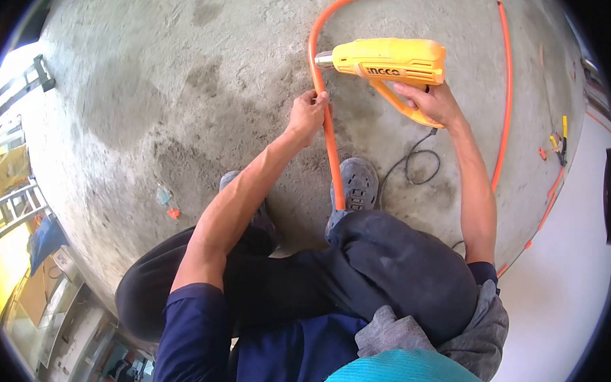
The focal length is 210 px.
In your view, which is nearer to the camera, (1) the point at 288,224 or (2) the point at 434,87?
(2) the point at 434,87

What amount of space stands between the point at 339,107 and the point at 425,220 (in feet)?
1.472

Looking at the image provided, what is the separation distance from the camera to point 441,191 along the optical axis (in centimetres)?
55.6

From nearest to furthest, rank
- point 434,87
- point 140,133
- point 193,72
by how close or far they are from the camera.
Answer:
point 434,87
point 193,72
point 140,133

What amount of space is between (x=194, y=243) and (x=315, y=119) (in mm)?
287

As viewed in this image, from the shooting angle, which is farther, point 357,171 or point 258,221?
point 258,221

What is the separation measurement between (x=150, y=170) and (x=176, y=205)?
0.514ft

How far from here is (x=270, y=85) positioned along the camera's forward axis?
0.455 m

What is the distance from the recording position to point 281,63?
1.417ft

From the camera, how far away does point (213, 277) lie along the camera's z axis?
23.4 centimetres

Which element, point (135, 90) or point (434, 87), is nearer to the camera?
point (434, 87)

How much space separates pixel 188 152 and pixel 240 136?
17.5cm

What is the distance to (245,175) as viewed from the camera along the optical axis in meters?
0.324

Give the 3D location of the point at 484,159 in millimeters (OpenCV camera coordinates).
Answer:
(597, -110, 506)

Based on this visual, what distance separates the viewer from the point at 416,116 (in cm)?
36.9

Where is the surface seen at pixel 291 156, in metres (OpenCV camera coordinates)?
(-0.024, -0.059, 0.356)

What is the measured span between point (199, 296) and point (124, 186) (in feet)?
2.437

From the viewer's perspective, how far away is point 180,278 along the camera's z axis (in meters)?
0.235

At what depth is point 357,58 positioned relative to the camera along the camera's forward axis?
10.90 inches

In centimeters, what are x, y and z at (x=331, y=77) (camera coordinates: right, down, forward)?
(6.2, -26.6, 44.0)

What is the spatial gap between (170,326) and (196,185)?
0.483 meters

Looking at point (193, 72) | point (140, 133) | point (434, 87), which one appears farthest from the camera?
point (140, 133)

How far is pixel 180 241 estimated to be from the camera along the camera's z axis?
13.50 inches
